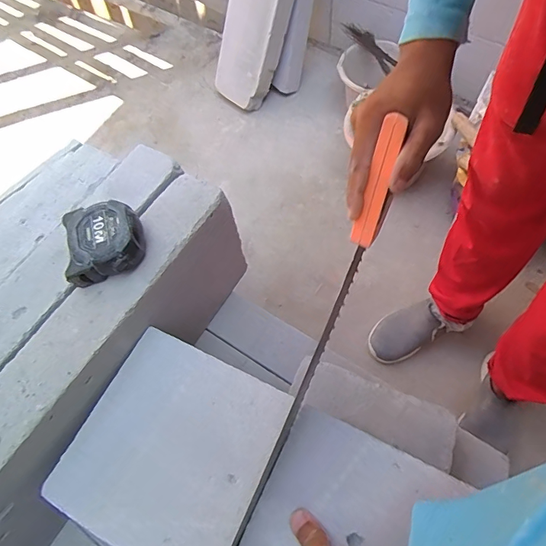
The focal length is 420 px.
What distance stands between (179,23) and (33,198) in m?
1.509

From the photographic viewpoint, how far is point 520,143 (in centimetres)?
56.7

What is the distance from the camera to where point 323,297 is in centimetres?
107.3

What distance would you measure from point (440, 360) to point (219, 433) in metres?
0.689

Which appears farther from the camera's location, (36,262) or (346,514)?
(36,262)

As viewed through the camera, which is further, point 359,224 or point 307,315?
point 307,315

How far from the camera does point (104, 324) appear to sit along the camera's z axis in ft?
1.433

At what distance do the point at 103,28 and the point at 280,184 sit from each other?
1.137 meters

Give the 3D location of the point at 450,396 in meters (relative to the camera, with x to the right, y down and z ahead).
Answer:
(0.390, 0.271, 0.916)

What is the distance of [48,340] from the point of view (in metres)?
0.435

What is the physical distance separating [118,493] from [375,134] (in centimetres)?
42.0

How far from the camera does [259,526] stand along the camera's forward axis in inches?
15.20

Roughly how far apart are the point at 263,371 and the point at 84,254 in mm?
295

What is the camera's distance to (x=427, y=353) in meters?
0.969

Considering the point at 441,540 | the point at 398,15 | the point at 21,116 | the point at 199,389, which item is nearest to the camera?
the point at 441,540

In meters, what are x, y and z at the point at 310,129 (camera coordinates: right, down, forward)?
(0.122, -0.467, 1.355)

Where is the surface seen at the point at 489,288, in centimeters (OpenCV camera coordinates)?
(43.8, 3.2, 84.3)

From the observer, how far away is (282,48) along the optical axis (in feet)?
4.202

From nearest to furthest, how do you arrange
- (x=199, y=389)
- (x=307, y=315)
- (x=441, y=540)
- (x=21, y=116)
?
(x=441, y=540) < (x=199, y=389) < (x=307, y=315) < (x=21, y=116)

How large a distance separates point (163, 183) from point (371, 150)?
0.270 meters

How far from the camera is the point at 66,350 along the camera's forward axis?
1.398 ft

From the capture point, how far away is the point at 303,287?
3.563 ft

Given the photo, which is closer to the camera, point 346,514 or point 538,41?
point 346,514
